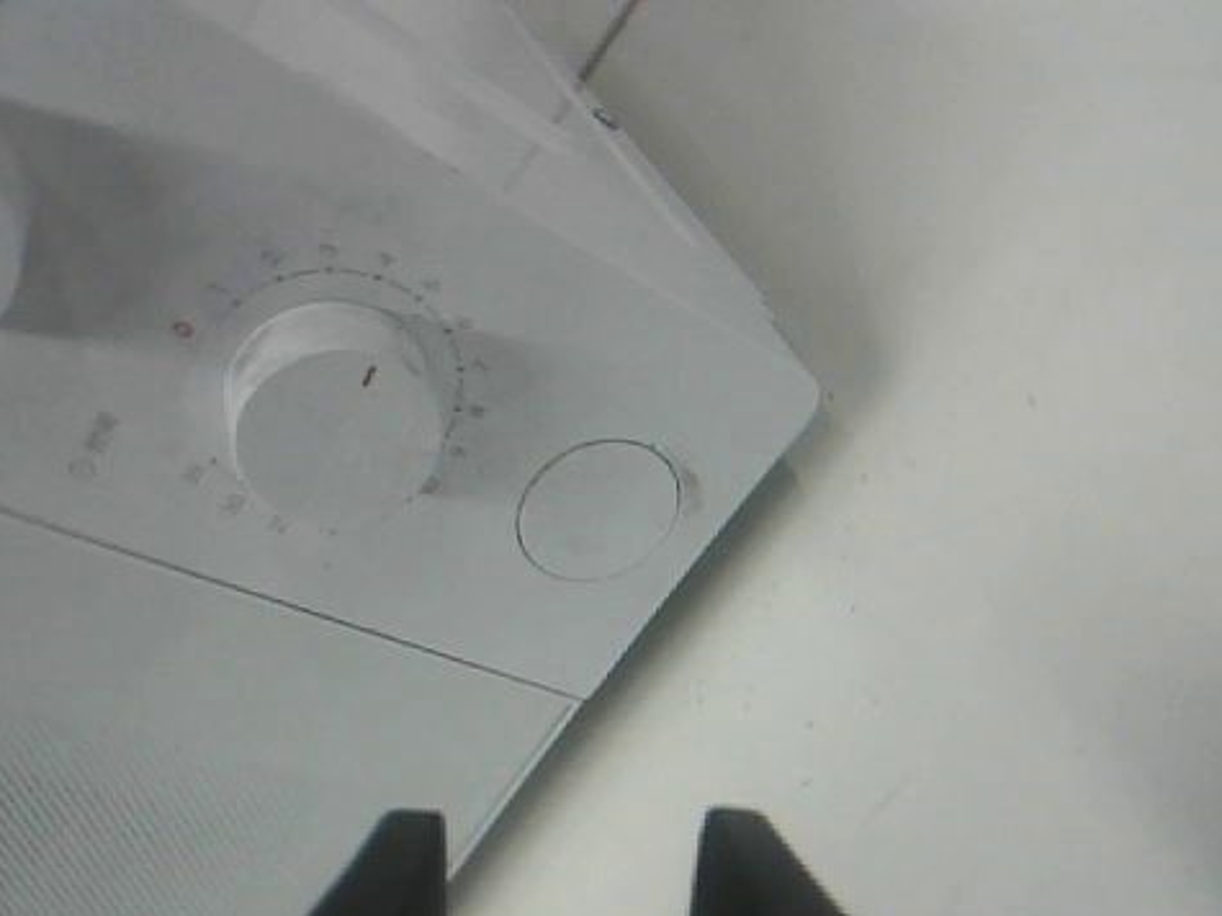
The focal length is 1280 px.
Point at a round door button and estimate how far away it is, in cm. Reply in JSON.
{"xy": [605, 505], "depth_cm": 26.5}
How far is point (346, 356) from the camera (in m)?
0.215
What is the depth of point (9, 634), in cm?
25.0
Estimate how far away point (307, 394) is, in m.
0.217
